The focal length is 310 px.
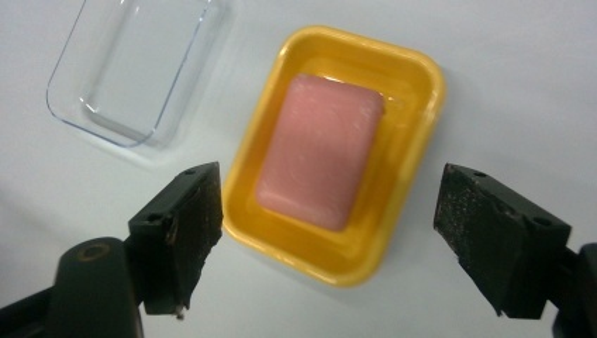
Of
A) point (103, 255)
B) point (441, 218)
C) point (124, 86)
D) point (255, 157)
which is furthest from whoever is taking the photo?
point (124, 86)

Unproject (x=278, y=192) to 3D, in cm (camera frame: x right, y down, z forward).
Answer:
(-1.0, 1.2, 16.1)

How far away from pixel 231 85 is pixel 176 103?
0.044 meters

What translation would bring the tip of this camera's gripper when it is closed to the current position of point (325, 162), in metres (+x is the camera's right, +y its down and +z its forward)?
(0.006, -0.010, 0.045)

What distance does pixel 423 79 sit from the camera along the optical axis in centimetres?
16.3

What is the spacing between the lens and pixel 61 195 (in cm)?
23.7

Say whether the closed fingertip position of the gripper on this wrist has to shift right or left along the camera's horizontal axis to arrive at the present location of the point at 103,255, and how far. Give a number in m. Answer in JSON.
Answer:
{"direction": "left", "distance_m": 0.049}

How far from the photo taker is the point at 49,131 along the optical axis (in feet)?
0.807

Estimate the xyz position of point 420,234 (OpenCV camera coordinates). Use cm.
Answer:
(7.4, 4.0, 18.4)

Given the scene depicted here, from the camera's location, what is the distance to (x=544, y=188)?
17.3cm

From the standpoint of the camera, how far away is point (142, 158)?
0.743 ft

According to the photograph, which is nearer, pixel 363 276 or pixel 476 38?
pixel 363 276

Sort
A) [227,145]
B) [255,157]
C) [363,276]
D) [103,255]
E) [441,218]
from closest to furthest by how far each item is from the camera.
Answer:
[103,255], [441,218], [363,276], [255,157], [227,145]

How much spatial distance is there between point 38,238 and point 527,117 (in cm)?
35.2

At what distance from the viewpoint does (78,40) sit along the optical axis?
0.821ft

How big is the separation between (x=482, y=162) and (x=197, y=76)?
0.653 feet

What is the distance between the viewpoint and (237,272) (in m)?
0.203

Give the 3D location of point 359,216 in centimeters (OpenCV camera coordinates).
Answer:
(3.5, 2.7, 17.2)

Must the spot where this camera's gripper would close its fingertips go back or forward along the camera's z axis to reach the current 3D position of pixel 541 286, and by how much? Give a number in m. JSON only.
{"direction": "back", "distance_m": 0.044}

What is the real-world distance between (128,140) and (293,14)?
0.153 m

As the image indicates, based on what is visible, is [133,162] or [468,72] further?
[133,162]

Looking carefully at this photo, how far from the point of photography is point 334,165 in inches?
6.17

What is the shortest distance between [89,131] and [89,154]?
0.018 meters

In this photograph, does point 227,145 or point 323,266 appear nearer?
point 323,266

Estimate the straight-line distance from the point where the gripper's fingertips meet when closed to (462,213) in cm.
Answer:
4.6

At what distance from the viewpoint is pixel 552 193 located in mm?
172
